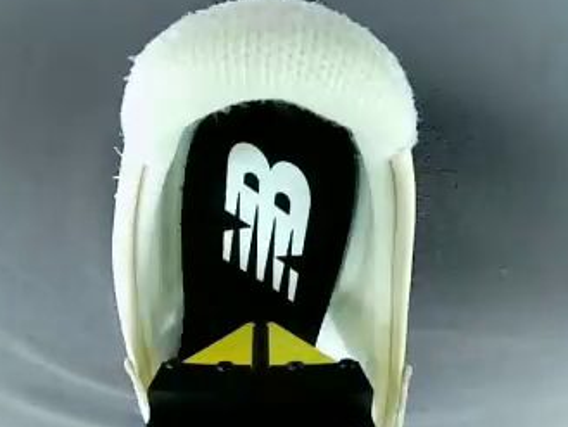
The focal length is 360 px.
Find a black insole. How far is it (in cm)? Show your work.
Location: (268, 182)
Edge pixels: (181, 229), (349, 231)
Apparent size = √((349 - 181)² + (231 - 229)²) = 168 px
Real size ≈ 5.9 cm
Depth = focal length · real size / apparent size = 360 · 5.9 / 168 = 12.6 cm
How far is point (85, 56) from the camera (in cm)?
14.5
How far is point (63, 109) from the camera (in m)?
0.15
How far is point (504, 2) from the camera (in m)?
0.14
